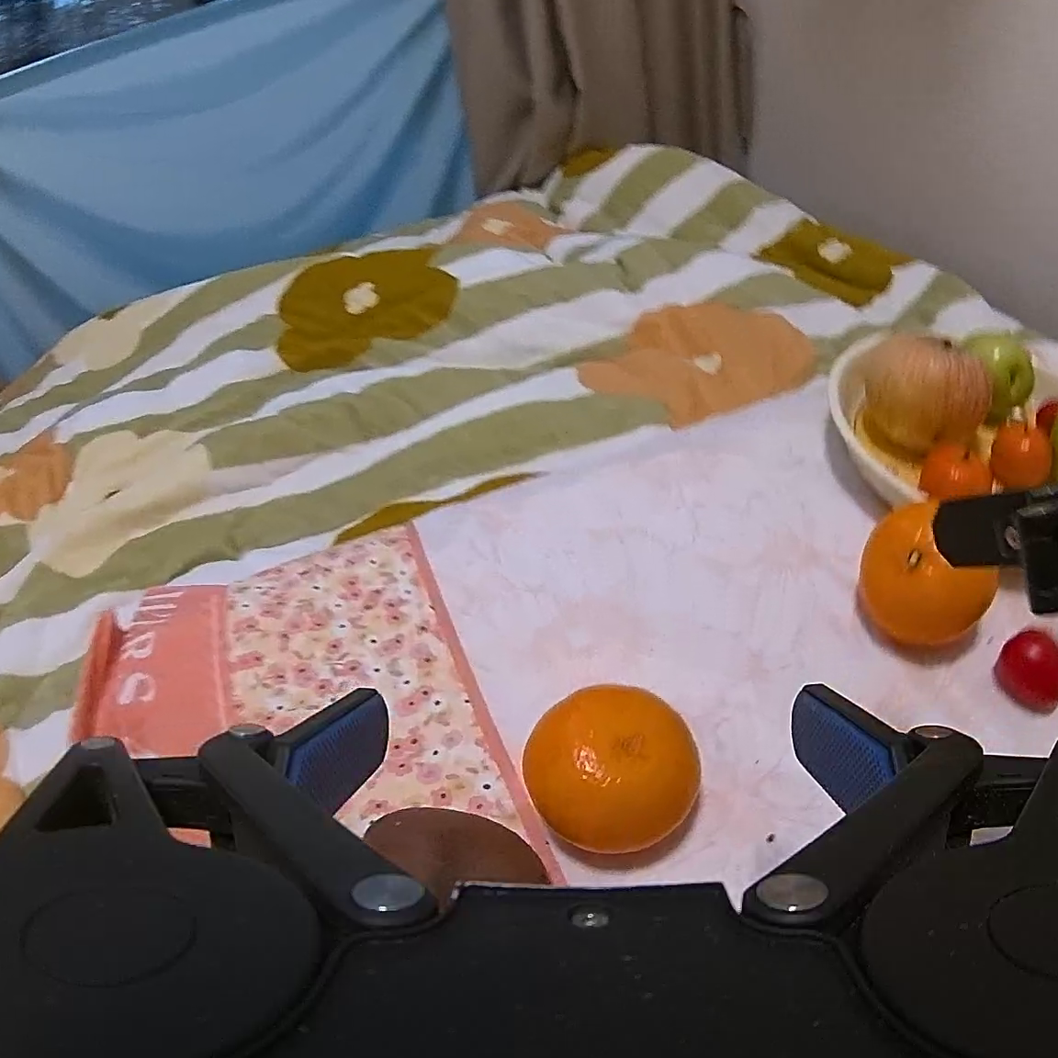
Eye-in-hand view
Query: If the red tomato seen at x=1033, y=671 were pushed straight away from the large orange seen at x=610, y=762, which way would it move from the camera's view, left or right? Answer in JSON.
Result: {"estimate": "right"}
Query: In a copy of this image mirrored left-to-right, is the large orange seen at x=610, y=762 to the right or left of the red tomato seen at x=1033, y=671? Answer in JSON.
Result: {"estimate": "right"}
